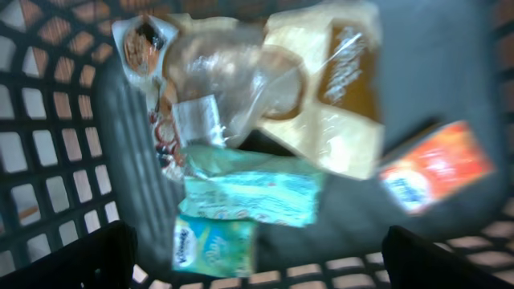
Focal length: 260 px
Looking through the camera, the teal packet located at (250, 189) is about 23 cm away.
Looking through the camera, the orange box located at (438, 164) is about 22 cm away.
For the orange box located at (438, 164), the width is 5 cm.
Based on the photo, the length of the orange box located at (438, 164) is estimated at 9 cm.
